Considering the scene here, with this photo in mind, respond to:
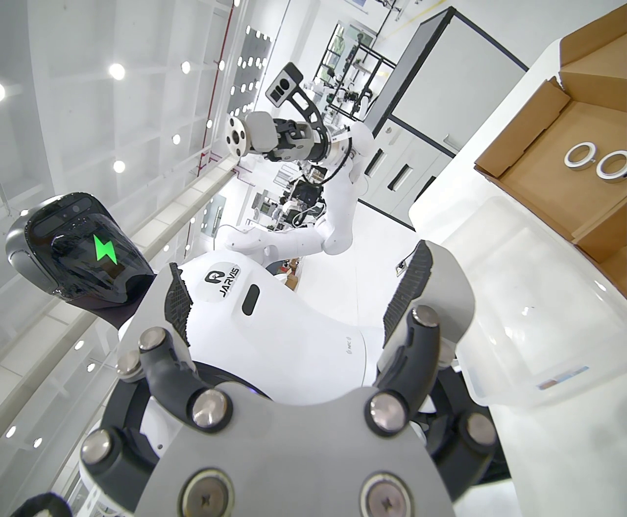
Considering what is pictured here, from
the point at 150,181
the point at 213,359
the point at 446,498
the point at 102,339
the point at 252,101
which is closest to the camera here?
the point at 446,498

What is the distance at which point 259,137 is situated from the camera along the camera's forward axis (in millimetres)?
340

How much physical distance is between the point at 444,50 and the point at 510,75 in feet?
0.836

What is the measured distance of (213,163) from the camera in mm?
6176

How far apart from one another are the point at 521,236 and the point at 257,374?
0.537 metres

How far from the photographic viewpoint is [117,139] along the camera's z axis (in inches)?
147.06

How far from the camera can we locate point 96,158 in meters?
3.510

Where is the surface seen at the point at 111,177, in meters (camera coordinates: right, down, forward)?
(-3.225, -1.258, 3.909)

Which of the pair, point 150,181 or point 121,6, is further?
point 150,181

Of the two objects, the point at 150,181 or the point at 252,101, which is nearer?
the point at 150,181

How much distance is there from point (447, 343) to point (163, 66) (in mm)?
5591

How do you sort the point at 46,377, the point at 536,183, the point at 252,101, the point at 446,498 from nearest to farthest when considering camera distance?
the point at 446,498 → the point at 536,183 → the point at 46,377 → the point at 252,101

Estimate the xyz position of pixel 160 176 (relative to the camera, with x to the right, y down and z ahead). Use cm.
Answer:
(-290.1, -152.7, 479.1)

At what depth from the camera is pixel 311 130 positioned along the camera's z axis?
387 mm

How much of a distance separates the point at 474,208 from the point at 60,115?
4.576 m

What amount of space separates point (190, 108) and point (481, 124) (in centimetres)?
564.7

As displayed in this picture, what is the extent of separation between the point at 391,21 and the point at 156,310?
5.781 metres

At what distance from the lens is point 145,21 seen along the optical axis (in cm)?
327.7

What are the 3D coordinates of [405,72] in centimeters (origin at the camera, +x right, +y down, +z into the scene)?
(38.4, -65.9, 82.3)

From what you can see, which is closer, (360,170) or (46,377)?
(360,170)

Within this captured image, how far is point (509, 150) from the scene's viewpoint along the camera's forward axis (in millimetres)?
484

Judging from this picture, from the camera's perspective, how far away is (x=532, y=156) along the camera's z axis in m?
0.457

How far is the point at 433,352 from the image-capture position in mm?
65
